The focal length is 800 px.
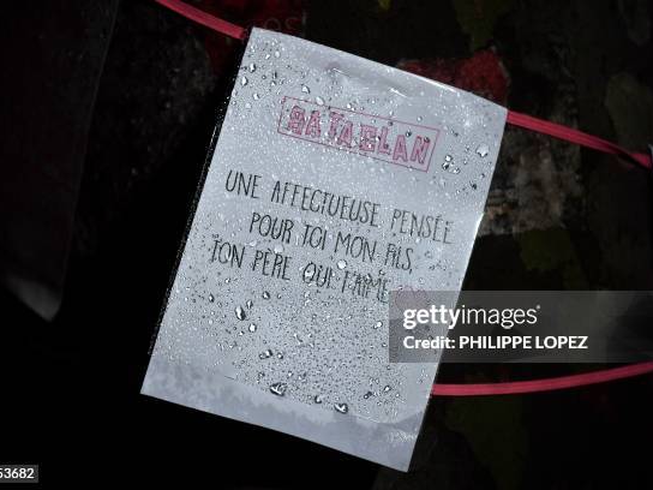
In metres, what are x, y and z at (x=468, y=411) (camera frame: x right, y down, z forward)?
(0.17, 0.19, 0.93)

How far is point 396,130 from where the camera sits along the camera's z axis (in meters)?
0.83

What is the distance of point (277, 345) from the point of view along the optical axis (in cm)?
82

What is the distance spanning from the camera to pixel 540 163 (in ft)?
3.09

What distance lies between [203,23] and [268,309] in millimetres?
306

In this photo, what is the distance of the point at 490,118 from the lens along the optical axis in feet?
2.82

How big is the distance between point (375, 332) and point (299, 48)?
305 mm

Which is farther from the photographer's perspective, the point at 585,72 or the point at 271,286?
the point at 585,72

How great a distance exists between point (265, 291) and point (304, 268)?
0.05m

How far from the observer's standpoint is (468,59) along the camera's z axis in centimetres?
90

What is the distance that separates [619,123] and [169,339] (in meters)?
0.62

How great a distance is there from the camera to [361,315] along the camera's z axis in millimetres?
837

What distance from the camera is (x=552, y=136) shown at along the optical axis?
3.09ft

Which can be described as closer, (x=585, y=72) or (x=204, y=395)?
(x=204, y=395)

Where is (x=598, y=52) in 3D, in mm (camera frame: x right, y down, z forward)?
(343, -243, 1005)

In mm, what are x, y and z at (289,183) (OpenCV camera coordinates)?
(-38, -63, 816)

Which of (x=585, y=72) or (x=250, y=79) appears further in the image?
(x=585, y=72)

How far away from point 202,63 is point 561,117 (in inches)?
16.9

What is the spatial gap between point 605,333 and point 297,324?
415 millimetres

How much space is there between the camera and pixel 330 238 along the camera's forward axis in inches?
32.4

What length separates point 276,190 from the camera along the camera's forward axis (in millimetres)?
813
